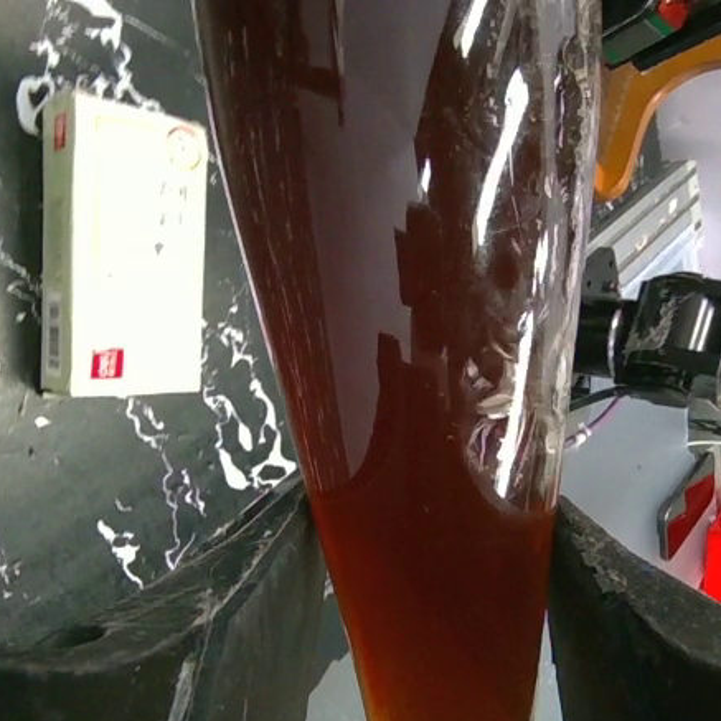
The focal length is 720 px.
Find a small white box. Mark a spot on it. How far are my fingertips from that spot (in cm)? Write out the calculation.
Where the fingertips would meet: at (432, 488), depth ≈ 14.9 cm
Small white box: at (124, 152), depth ≈ 26.6 cm
Ahead = object depth − fingertip depth = 26.6 − 14.9 = 11.7 cm
Right of the fingertips ≈ -11.8 cm
Down from the fingertips ≈ -11.2 cm
Total distance = √(ahead² + right² + down²) = √(11.7² + (-11.8)² + (-11.2)²) = 20.0 cm
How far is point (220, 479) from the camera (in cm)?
36.1
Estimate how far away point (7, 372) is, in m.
0.277
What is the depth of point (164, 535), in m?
0.340
